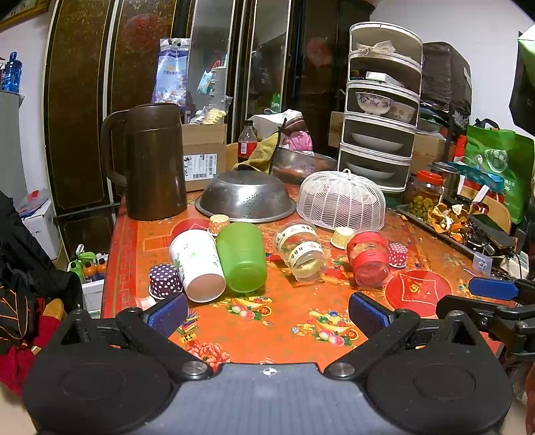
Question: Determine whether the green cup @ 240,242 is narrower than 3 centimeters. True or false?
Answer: False.

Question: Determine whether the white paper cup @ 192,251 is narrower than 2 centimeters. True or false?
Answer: False.

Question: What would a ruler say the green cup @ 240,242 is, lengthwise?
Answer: 9.8 centimeters, roughly.

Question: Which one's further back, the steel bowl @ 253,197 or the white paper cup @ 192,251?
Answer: It's the steel bowl.

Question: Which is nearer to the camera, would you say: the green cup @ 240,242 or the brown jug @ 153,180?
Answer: The green cup is nearer.

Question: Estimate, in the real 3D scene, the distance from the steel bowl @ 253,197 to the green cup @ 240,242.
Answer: The distance is about 23.4 centimeters.

